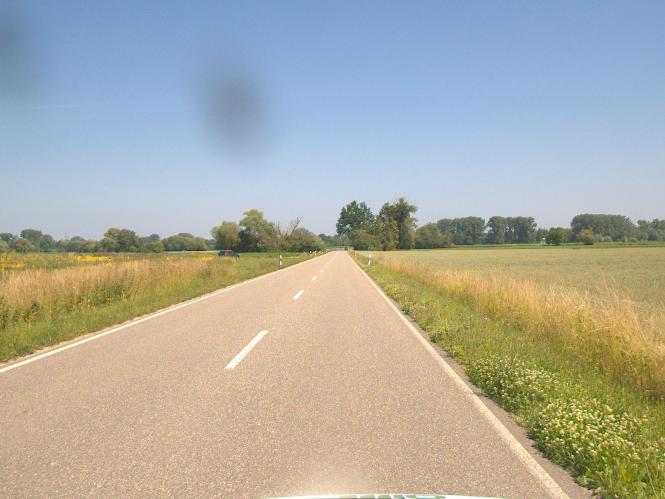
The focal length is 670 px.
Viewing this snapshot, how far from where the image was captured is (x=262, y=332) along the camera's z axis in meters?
12.2

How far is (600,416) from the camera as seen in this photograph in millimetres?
5417

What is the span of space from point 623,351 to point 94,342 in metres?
8.13

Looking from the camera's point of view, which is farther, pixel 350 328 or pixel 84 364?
pixel 350 328

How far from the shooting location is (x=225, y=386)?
7.58 metres

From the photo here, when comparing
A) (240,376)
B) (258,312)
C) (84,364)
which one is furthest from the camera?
(258,312)

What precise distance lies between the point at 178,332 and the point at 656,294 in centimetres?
2122

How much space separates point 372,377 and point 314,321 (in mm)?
6169

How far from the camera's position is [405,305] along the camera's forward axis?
1678cm

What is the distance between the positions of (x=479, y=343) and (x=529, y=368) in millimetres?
2347

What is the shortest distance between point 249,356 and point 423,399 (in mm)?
3437

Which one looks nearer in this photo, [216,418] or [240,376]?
[216,418]

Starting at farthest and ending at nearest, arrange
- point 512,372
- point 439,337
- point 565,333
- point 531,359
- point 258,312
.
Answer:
1. point 258,312
2. point 439,337
3. point 565,333
4. point 531,359
5. point 512,372

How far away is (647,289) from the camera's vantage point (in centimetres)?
2971

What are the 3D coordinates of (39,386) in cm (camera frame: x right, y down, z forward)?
(-330, 148, 770)

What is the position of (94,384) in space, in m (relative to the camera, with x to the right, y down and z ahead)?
(-2.71, 1.47, 7.79)

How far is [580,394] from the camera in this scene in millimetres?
6209

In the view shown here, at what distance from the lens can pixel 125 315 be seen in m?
14.8

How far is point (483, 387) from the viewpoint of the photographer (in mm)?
7469

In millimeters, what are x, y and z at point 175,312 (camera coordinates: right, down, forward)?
(-3810, 1451, 16437)

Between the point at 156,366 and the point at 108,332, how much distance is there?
4.24m

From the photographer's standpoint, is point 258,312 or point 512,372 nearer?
point 512,372

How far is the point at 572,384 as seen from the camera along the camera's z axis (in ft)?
21.4
